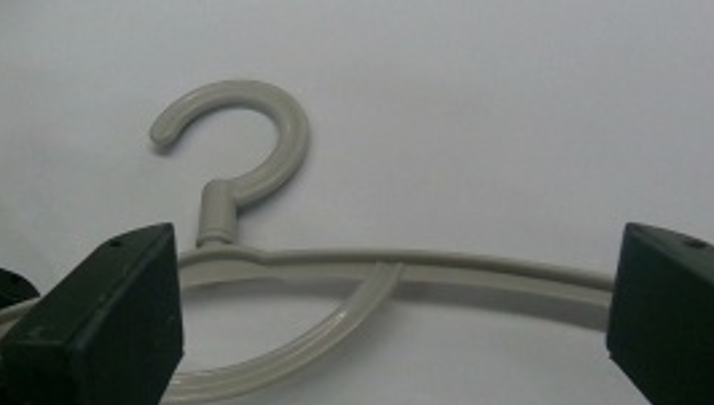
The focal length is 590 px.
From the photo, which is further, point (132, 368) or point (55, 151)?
point (55, 151)

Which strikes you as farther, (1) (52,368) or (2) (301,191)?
(2) (301,191)

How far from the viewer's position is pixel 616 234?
19.3cm

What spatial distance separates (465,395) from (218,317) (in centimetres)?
8.5

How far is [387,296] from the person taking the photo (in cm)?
19.2

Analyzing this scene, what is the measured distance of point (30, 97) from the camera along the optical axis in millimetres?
267

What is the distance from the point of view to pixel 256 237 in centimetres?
21.1

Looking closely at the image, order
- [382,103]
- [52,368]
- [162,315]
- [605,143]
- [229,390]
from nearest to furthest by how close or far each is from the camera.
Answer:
[52,368], [162,315], [229,390], [605,143], [382,103]

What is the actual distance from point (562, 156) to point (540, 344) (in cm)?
7.1

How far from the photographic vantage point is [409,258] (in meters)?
0.196

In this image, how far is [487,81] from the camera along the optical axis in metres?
0.234

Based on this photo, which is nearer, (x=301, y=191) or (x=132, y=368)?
(x=132, y=368)

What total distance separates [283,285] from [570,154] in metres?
0.112

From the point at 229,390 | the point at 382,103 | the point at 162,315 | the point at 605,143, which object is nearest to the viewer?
the point at 162,315

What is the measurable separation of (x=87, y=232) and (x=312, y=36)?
0.413ft

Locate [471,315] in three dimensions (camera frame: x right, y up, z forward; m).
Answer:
(0.036, -0.036, 0.186)

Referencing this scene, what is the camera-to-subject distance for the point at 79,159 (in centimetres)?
24.3

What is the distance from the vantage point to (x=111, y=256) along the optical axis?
0.279 feet

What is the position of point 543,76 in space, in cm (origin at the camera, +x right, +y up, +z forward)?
(7.2, 4.9, 23.1)

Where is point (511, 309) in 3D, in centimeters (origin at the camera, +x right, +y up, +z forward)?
(4.9, -3.4, 18.5)

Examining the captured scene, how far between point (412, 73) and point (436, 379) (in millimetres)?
125

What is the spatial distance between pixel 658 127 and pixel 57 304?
0.206 m

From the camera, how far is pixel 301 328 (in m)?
0.191
